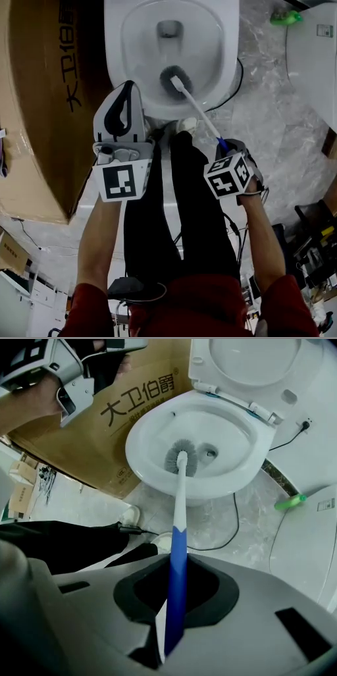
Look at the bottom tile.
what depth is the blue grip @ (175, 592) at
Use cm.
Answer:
Somewhere near 8 centimeters.
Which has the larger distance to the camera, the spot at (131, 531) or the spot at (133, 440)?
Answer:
The spot at (131, 531), it's more distant.
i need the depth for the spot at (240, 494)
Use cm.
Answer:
50 centimeters or so.
